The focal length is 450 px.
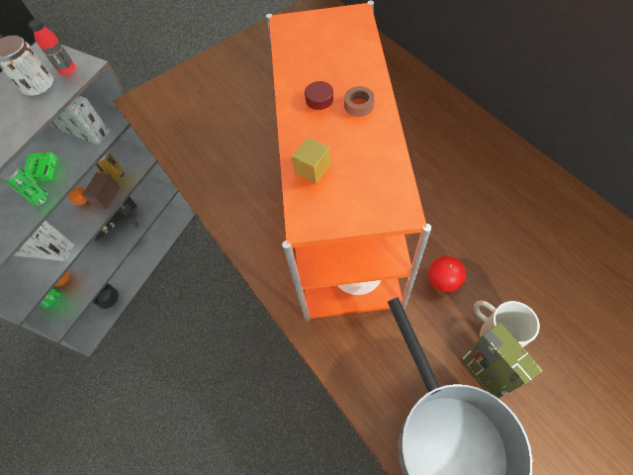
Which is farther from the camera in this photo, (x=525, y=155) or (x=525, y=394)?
(x=525, y=155)

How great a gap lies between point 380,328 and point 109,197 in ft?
3.440

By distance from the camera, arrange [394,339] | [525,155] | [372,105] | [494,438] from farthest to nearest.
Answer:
[525,155]
[394,339]
[494,438]
[372,105]

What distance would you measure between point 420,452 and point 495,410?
154 mm

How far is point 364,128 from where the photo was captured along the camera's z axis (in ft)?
2.408

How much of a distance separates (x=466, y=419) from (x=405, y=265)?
0.314 meters

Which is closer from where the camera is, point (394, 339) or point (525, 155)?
point (394, 339)

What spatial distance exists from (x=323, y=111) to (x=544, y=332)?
619 millimetres

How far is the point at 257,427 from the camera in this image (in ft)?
5.012

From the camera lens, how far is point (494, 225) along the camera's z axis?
1.020 meters

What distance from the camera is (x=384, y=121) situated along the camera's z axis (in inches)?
29.05

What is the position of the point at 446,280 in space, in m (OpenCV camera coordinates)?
(0.263, 0.087, 0.902)

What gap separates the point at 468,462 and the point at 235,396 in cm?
97.4

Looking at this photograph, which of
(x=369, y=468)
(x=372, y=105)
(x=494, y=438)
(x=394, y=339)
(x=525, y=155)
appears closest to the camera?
(x=372, y=105)

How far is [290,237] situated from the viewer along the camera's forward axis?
64.7cm

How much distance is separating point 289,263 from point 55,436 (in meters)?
1.392

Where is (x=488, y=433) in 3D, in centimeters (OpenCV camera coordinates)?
(31.4, 35.9, 81.6)

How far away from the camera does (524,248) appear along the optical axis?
3.239 ft

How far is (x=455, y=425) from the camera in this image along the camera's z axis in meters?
0.827

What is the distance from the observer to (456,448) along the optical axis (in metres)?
0.809

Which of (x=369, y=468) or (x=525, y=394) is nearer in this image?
(x=525, y=394)

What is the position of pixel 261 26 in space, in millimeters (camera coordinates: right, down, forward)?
(-173, -664, 1405)

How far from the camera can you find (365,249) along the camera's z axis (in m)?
0.814
